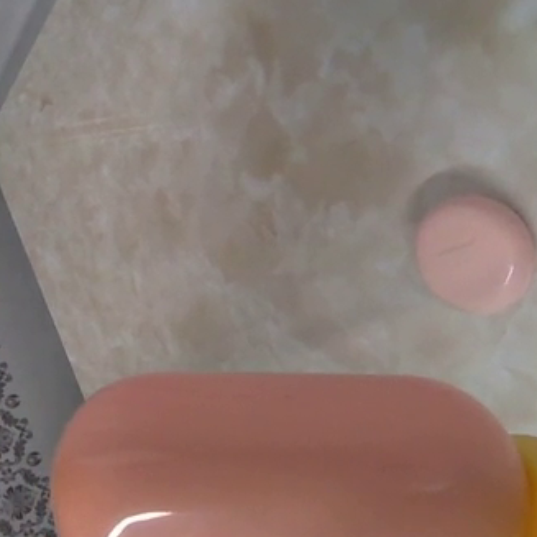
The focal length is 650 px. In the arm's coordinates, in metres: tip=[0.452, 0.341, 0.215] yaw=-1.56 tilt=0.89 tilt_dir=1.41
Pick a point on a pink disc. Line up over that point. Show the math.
Pink disc: pixel (475, 253)
Where the gripper would land: (223, 467)
Offset right in the image ≈ -0.059 m (as if seen from straight overhead; perspective puts the point's pixel right of the landing spot)
Offset up in the image ≈ -0.028 m (as if seen from straight overhead; perspective puts the point's pixel above the landing spot)
Image right, in the arm's axes = (cos(yaw), sin(yaw)) = (cos(-1.56), sin(-1.56)) = (0.011, -1.000)
Image up, in the arm's axes = (-sin(yaw), cos(yaw)) = (1.000, 0.011)
Move = offset right × image right + offset up × image up = -0.059 × (0.011, -1.000) + (-0.028) × (1.000, 0.011) = (-0.029, 0.059) m
Target = tip + move = (0.452, 0.341) + (-0.029, 0.059) = (0.423, 0.400) m
Length of the move = √((-0.029)² + 0.059²) = 0.066 m
Already lined up (within 0.02 m)? 0.066 ≥ 0.02, so no
